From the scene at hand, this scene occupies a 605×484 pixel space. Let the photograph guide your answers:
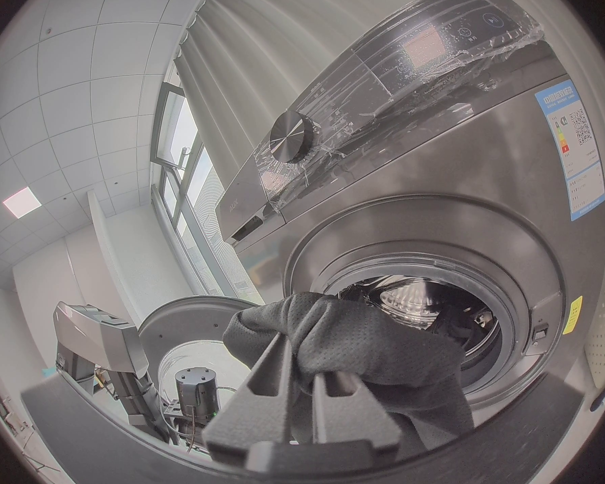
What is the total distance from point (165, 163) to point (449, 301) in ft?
11.677

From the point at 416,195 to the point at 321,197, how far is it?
0.101 metres

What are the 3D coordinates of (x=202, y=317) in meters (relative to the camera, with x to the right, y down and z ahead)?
(-0.190, 0.146, 0.293)

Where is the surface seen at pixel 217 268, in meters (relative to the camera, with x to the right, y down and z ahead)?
(-1.328, 0.425, 2.573)

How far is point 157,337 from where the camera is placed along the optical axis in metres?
0.270

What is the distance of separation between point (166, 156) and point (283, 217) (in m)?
3.224

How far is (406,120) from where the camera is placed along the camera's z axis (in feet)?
0.379

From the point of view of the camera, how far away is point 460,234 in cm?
13.3

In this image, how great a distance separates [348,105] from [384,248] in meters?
0.155

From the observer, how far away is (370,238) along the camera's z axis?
0.645 feet

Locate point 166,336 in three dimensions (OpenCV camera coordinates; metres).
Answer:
(-0.274, 0.195, 0.275)

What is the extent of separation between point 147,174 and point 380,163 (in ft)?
13.095

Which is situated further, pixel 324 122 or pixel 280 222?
pixel 280 222

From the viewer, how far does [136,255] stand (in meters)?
2.679

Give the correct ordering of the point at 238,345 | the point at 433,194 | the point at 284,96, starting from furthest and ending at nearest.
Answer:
the point at 284,96, the point at 433,194, the point at 238,345

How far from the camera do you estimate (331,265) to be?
0.249m

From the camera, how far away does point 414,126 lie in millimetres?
115

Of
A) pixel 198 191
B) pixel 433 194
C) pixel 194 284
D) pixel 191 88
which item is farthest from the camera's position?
pixel 194 284

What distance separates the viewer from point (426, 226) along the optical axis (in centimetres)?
15.2

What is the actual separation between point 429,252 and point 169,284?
405.8cm

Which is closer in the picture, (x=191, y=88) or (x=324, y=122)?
(x=324, y=122)

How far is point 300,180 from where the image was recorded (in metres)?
0.203
